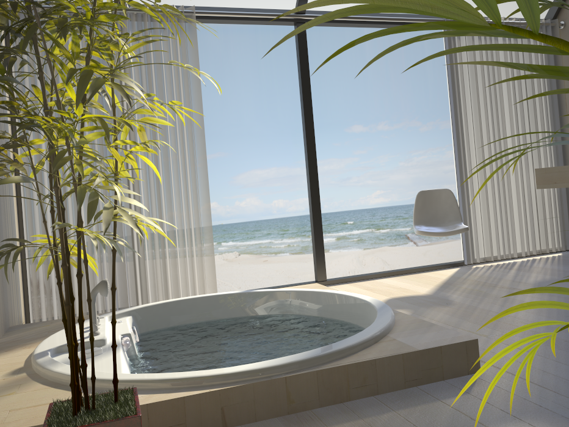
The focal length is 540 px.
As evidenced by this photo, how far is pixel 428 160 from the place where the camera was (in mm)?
14792

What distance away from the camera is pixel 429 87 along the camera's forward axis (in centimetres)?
1472

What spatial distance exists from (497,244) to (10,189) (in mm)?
3701

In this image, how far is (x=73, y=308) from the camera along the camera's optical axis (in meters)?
1.24

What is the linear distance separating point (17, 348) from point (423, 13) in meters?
2.60

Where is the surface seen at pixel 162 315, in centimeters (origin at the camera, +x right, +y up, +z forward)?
(-70, -59, 316)

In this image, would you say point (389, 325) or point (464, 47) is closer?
point (464, 47)

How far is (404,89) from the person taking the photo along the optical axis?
14.7 meters

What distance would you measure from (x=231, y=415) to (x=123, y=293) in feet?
6.92

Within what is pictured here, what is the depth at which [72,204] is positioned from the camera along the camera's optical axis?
3.56 metres

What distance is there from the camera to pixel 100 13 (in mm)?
1278

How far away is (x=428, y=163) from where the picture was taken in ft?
48.5

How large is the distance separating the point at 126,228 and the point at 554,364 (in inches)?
105

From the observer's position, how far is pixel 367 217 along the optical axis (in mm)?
14847

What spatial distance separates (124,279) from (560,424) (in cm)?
277

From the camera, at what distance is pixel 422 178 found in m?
14.8

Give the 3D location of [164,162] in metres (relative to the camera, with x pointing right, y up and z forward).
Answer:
(-0.83, 0.35, 3.73)

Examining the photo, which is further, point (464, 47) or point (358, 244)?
point (358, 244)

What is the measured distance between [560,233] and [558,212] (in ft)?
0.59

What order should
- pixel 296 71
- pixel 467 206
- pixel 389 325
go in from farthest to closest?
pixel 296 71 > pixel 467 206 > pixel 389 325

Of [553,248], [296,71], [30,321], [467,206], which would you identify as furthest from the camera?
[296,71]

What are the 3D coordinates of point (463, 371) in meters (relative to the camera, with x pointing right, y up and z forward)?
(0.66, -0.58, 2.01)
